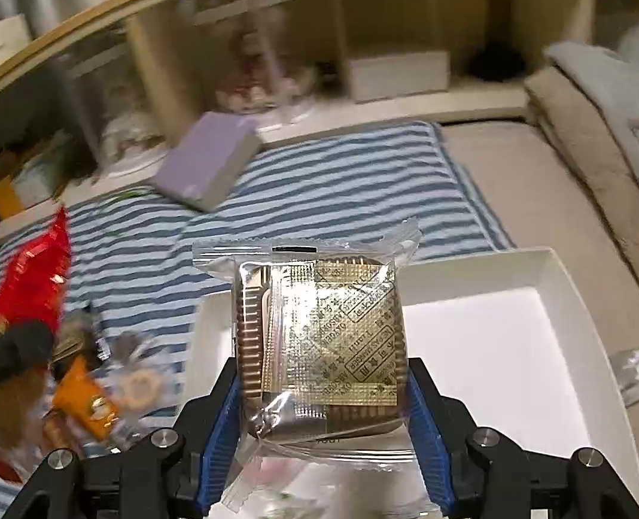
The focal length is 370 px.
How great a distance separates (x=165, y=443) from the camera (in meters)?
0.07

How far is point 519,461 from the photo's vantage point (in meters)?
0.06

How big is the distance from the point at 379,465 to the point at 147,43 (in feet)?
1.73

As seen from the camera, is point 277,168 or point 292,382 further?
point 277,168

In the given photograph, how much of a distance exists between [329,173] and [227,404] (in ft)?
1.28

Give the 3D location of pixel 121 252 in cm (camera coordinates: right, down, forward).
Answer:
(-25.1, -1.0, 42.0)

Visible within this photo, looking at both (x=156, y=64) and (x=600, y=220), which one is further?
(x=156, y=64)

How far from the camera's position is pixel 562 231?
0.36m

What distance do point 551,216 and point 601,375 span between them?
235 mm

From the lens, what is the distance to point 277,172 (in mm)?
466

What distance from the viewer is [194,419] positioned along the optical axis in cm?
8.2

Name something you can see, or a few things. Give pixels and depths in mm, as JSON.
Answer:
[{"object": "purple box", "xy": [210, 166], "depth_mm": 451}, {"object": "white tray", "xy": [563, 292], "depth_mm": 260}, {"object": "gold tray", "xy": [324, 343], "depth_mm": 112}]

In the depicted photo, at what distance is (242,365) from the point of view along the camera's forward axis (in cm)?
11.1

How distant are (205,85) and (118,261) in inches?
13.36

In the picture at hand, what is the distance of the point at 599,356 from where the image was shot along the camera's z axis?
210 millimetres

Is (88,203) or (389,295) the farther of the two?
(88,203)

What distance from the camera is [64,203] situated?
550mm

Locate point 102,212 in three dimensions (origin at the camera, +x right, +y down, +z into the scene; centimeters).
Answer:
(-32.4, -7.2, 47.9)
